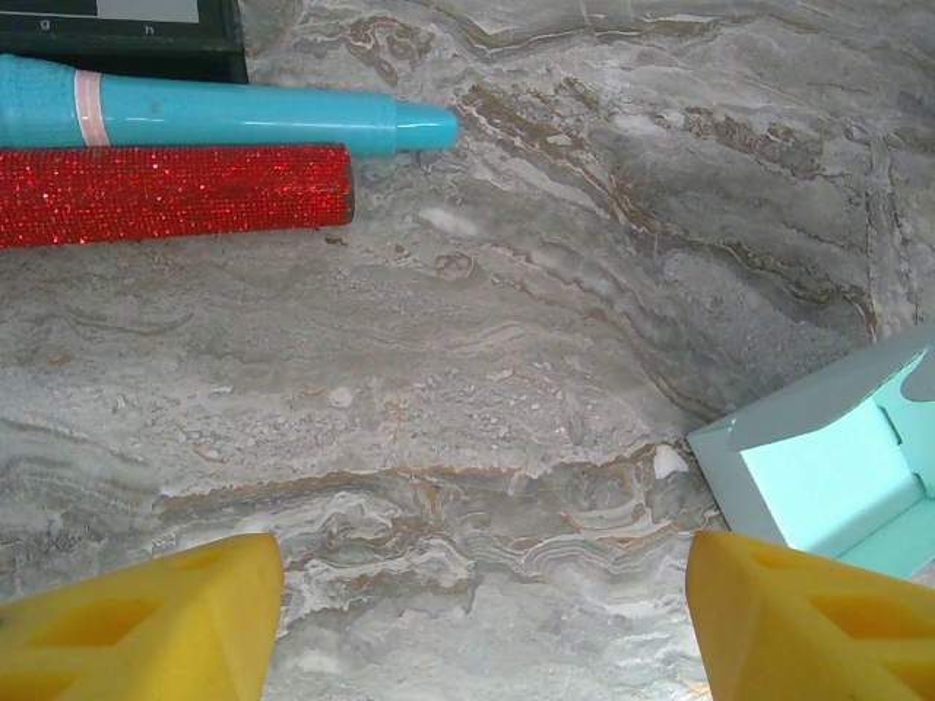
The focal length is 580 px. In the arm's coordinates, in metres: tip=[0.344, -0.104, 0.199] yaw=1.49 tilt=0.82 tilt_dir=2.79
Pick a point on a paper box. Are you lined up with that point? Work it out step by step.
Paper box: at (823, 468)
Where the gripper would land if lowered straight down: (371, 554)
Gap right in the image ~ 0.266 m
Gap up in the image ~ 0.049 m
Image right, in the arm's axes = (cos(yaw), sin(yaw)) = (cos(1.49), sin(1.49)) = (0.081, 0.997)
Image up, in the arm's axes = (-sin(yaw), cos(yaw)) = (-0.997, 0.081)
Move = gap right * image right + gap up * image up = 0.266 * (0.081, 0.997) + 0.049 * (-0.997, 0.081) = (-0.027, 0.269) m
Goal = tip + move = (0.344, -0.104) + (-0.027, 0.269) = (0.317, 0.165) m
Length of the move = sqrt((-0.027)**2 + 0.269**2) = 0.270 m
Lined up (within 0.02 m)? 0.270 >= 0.02, so no
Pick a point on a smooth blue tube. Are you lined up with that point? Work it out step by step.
Smooth blue tube: at (143, 110)
Where the gripper would land if lowered straight down: (371, 554)
Gap right in the image ~ -0.115 m
Gap up in the image ~ 0.185 m
Image right, in the arm's axes = (cos(yaw), sin(yaw)) = (cos(1.49), sin(1.49)) = (0.081, 0.997)
Image up, in the arm's axes = (-sin(yaw), cos(yaw)) = (-0.997, 0.081)
Move = gap right * image right + gap up * image up = -0.115 * (0.081, 0.997) + 0.185 * (-0.997, 0.081) = (-0.194, -0.100) m
Goal = tip + move = (0.344, -0.104) + (-0.194, -0.100) = (0.150, -0.204) m
Length of the move = sqrt((-0.194)**2 + (-0.100)**2) = 0.218 m
Lined up (within 0.02 m)? 0.218 >= 0.02, so no
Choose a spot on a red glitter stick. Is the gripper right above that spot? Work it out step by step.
Red glitter stick: at (63, 196)
Where the gripper would land if lowered straight down: (371, 554)
Gap right in the image ~ -0.138 m
Gap up in the image ~ 0.138 m
Image right, in the arm's axes = (cos(yaw), sin(yaw)) = (cos(1.49), sin(1.49)) = (0.081, 0.997)
Image up, in the arm's axes = (-sin(yaw), cos(yaw)) = (-0.997, 0.081)
Move = gap right * image right + gap up * image up = -0.138 * (0.081, 0.997) + 0.138 * (-0.997, 0.081) = (-0.149, -0.126) m
Goal = tip + move = (0.344, -0.104) + (-0.149, -0.126) = (0.195, -0.230) m
Length of the move = sqrt((-0.149)**2 + (-0.126)**2) = 0.195 m
Lined up (within 0.02 m)? 0.195 >= 0.02, so no
